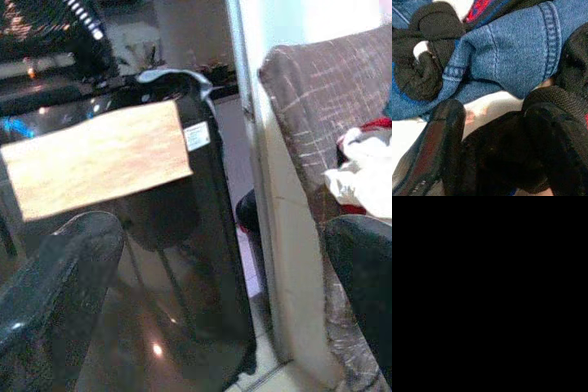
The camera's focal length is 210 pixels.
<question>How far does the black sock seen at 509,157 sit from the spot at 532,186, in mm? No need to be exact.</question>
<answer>18 mm</answer>
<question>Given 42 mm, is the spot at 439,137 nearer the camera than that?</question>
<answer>nope</answer>
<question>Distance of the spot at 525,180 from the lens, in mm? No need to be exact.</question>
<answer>108 mm</answer>
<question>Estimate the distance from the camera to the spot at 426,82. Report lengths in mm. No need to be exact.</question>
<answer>119 mm</answer>
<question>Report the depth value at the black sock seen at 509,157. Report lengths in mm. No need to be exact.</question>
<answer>110 mm</answer>
